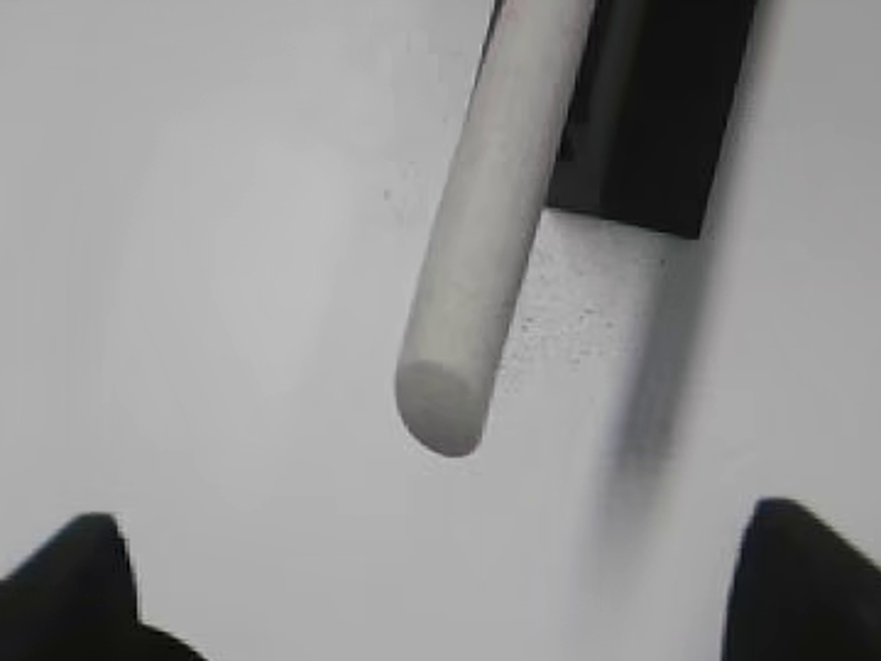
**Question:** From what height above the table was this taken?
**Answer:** 368 mm.

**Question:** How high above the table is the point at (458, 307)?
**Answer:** 147 mm.

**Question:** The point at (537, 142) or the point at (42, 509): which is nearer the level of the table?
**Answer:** The point at (42, 509).

